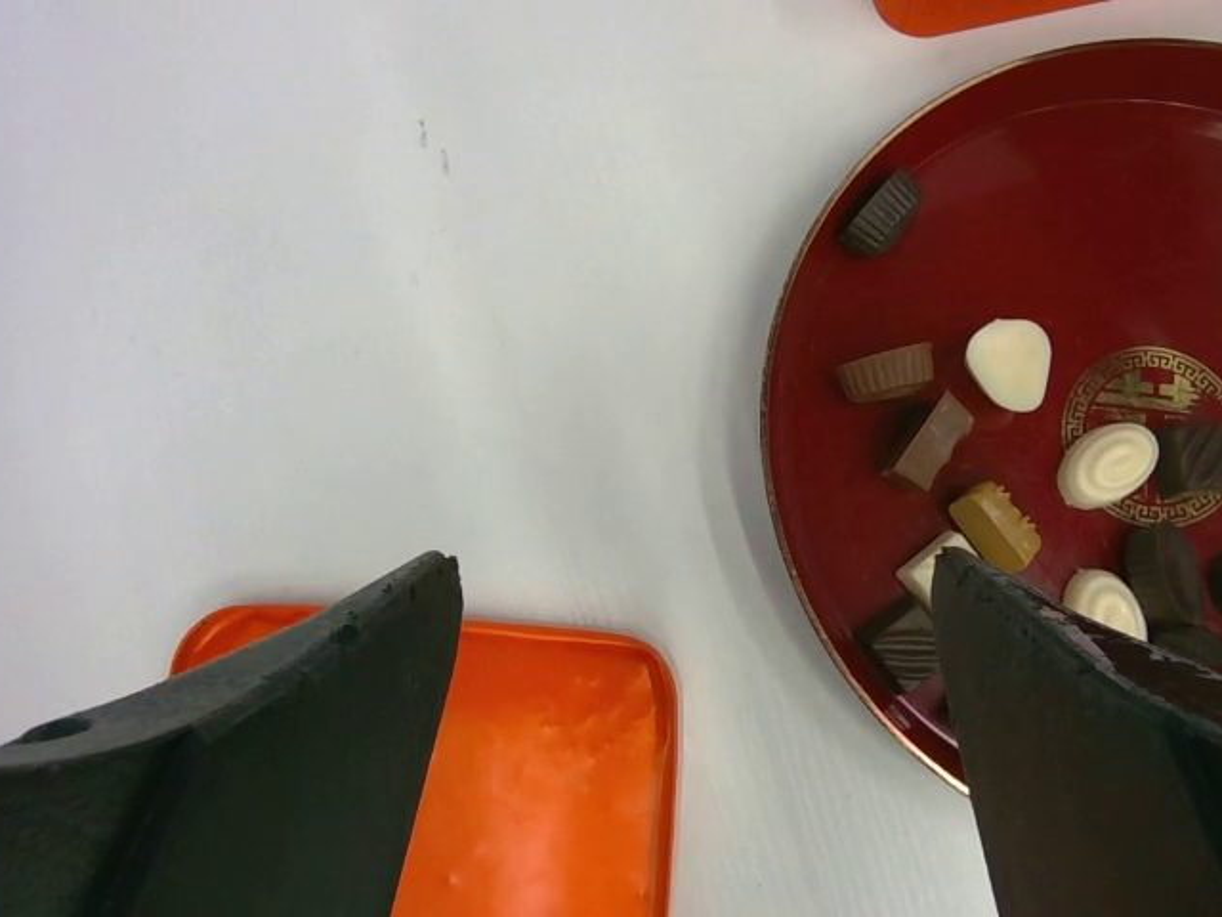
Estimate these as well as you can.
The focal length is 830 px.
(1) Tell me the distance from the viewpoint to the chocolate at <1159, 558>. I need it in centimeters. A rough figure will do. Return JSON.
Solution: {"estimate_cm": 29}
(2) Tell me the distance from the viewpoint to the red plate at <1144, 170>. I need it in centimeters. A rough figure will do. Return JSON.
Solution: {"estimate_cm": 33}
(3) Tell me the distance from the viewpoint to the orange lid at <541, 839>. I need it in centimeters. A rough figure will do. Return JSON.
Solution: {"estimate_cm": 29}
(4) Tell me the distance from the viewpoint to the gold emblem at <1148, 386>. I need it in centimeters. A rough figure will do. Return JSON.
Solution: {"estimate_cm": 31}
